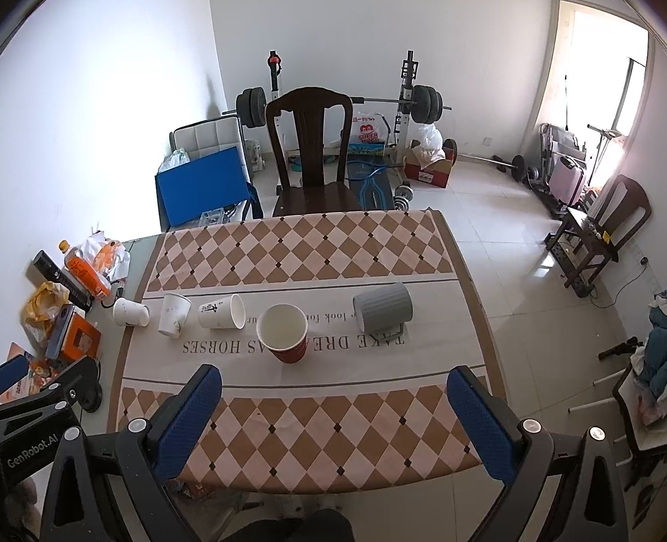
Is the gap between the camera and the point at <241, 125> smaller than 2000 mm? yes
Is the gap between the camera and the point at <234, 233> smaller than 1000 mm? yes
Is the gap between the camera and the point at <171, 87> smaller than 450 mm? no
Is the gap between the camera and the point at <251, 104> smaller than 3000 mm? yes
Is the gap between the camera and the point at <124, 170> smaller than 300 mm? no
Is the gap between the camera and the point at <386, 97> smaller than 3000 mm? yes
